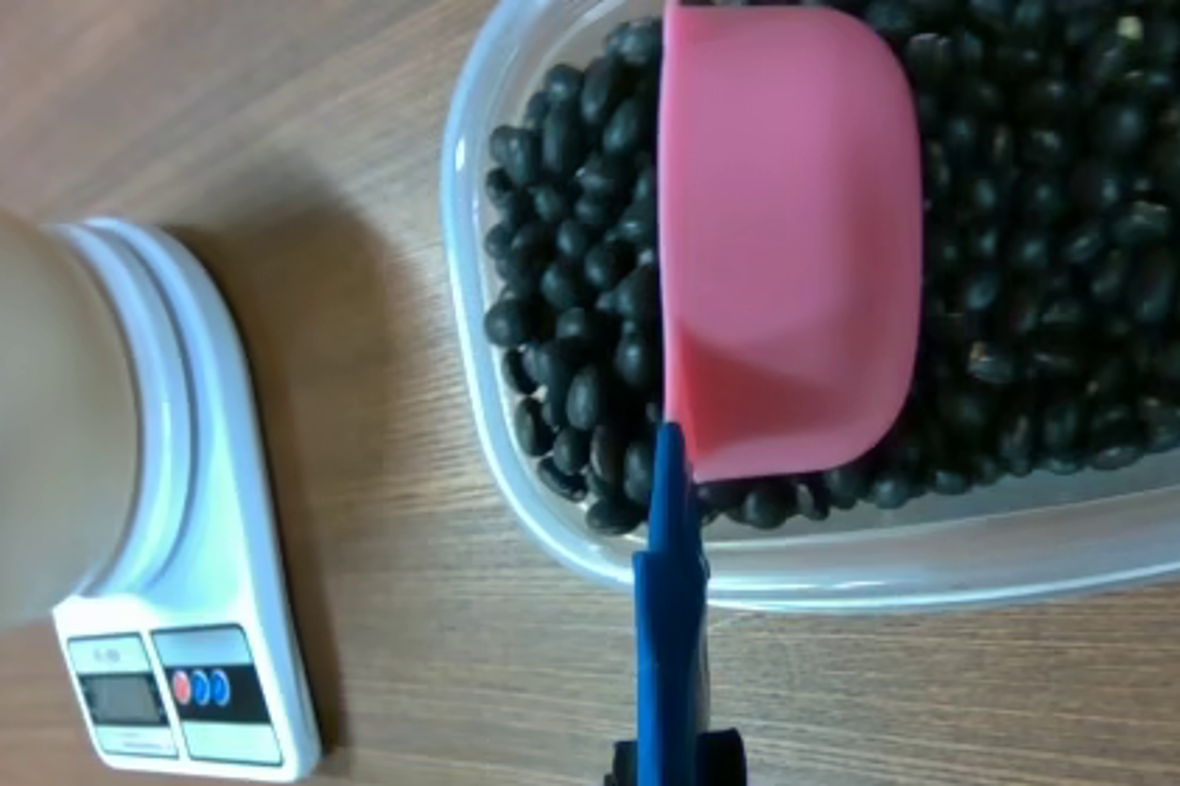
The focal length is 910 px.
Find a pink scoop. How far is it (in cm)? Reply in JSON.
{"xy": [792, 197], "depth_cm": 12.1}
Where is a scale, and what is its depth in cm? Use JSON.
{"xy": [177, 639], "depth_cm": 34.3}
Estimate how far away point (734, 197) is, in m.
0.121
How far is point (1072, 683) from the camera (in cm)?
19.4
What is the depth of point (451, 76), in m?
0.268
